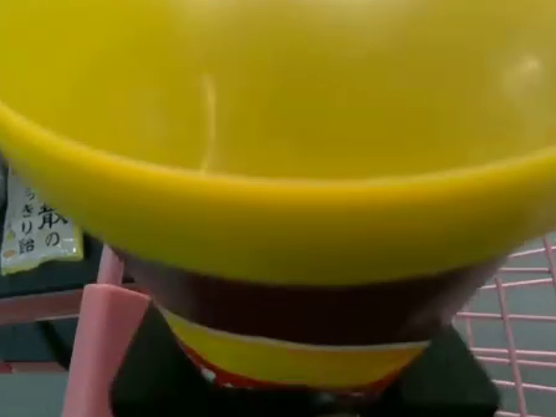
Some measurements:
- distance the spot at pixel (x=103, y=374) and the spot at pixel (x=77, y=280)
A: 167 mm B: 345 mm
- B
- dist the spot at pixel (x=30, y=283) to the spot at pixel (x=55, y=397)?
A: 422 mm B: 653 mm
- B
- Checking: how far is the spot at pixel (x=103, y=374) from my camera right now?
A: 125 mm B: 77 mm
- A
- Can you tell how far the spot at pixel (x=30, y=283) is from the camera?
A: 1948 mm B: 936 mm C: 450 mm D: 4051 mm
- C
- Roughly how far is the spot at pixel (x=112, y=364) from the spot at pixel (x=62, y=257) in the actual scene?
A: 355 mm B: 171 mm
- A
- What is the depth value of the spot at pixel (x=112, y=364)?
A: 260 mm B: 128 mm
- B
- Which one is farther, camera-wise: the spot at pixel (x=19, y=304) or the spot at pixel (x=55, y=397)?
A: the spot at pixel (x=55, y=397) B: the spot at pixel (x=19, y=304)
- A
